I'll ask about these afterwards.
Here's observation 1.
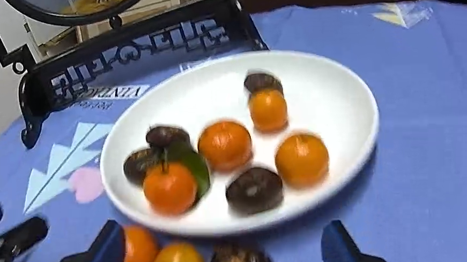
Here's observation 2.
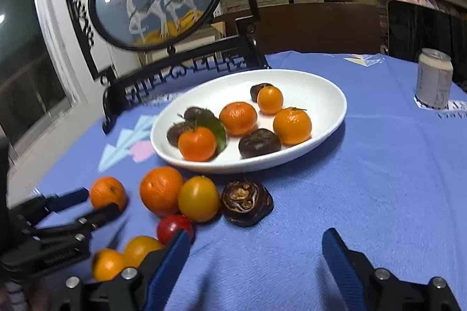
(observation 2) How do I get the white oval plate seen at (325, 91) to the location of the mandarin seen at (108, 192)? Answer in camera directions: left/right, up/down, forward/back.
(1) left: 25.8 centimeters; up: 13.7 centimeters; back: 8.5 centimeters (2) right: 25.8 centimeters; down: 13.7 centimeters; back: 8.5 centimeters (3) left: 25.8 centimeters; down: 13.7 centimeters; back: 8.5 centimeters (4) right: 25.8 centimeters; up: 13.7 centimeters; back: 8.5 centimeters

3

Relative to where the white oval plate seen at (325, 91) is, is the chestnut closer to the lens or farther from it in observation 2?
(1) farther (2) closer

2

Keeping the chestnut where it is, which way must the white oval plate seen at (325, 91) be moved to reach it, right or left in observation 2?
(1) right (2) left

2

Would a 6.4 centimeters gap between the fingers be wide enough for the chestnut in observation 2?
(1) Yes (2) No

1

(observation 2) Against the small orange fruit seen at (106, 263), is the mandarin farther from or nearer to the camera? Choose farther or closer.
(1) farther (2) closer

1

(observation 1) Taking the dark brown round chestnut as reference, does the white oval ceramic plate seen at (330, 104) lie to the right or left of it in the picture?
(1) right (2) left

1

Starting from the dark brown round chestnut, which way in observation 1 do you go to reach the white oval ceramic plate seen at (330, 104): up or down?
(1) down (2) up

2

